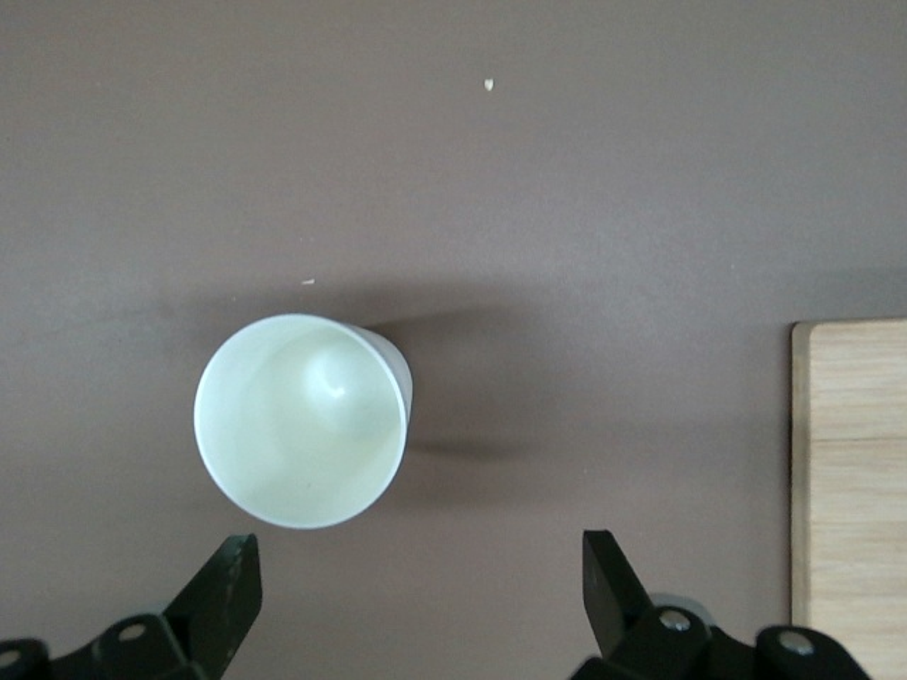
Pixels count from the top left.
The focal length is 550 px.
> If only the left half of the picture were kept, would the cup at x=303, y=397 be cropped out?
no
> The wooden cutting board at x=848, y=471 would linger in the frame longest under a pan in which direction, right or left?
right
